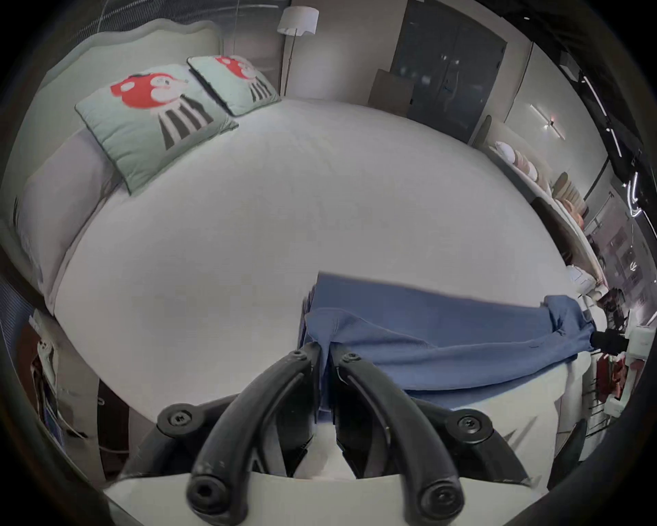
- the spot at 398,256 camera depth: 25.8 cm.
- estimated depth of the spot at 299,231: 25.9 cm.
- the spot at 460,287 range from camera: 24.3 cm.
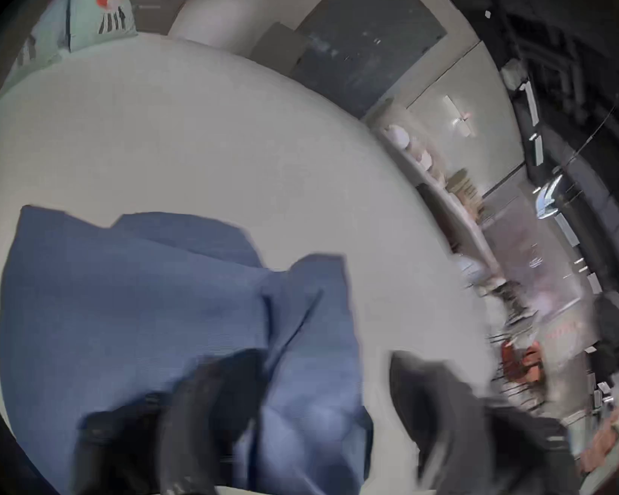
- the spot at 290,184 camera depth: 26.8 cm.
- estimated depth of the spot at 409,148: 244.9 cm.
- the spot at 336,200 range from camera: 32.0 cm.
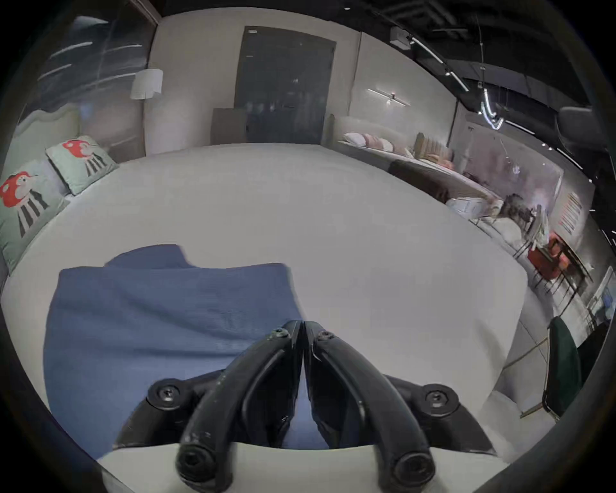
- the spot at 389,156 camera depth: 180.6 cm.
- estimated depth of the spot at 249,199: 32.3 cm.
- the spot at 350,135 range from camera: 250.3 cm.
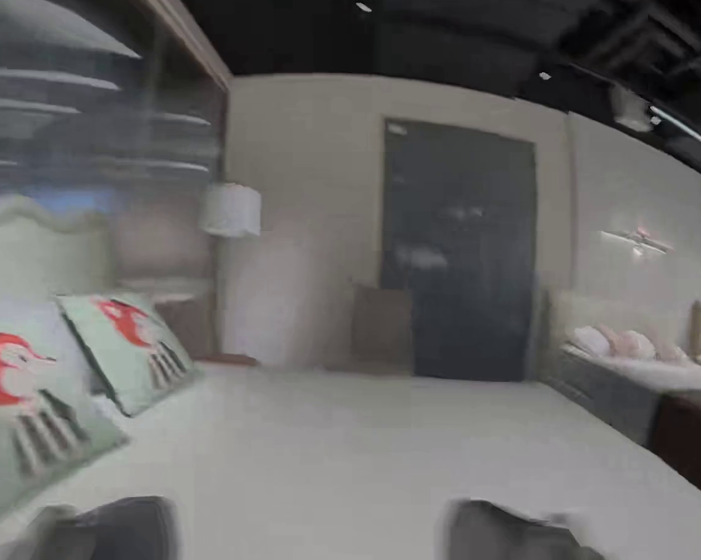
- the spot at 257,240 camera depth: 292.9 cm.
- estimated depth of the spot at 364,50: 297.0 cm.
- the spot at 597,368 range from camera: 210.8 cm.
